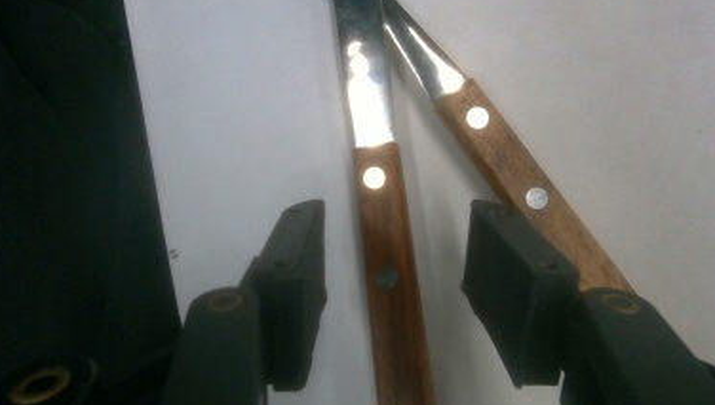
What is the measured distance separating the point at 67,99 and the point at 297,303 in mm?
126

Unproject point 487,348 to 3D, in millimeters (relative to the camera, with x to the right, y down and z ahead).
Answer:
(37, 42, 118)

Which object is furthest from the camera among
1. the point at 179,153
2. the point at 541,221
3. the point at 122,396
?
the point at 179,153

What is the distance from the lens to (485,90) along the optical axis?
12.5cm

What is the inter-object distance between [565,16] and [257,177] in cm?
10.7

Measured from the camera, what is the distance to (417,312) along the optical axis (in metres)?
0.110

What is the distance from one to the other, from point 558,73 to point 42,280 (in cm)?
17.6

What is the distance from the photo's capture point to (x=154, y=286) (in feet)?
0.424

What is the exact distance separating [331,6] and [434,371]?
0.116 meters

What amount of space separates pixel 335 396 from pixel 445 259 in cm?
5.1

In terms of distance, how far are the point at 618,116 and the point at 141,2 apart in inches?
6.12

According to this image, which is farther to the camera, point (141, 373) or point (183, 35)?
point (183, 35)

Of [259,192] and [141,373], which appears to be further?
[259,192]

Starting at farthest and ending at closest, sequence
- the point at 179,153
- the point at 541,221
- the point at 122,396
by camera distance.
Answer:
1. the point at 179,153
2. the point at 541,221
3. the point at 122,396

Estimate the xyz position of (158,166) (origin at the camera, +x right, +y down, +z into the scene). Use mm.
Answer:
(-62, -11, 130)

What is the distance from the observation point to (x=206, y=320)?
0.062 meters

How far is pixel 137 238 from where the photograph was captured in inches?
5.22

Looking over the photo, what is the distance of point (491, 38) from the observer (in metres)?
0.127

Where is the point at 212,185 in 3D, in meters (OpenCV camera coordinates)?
(-0.045, -0.005, 0.128)

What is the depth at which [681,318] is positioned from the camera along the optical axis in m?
0.115

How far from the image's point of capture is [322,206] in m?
0.119

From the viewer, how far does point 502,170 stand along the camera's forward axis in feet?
0.365
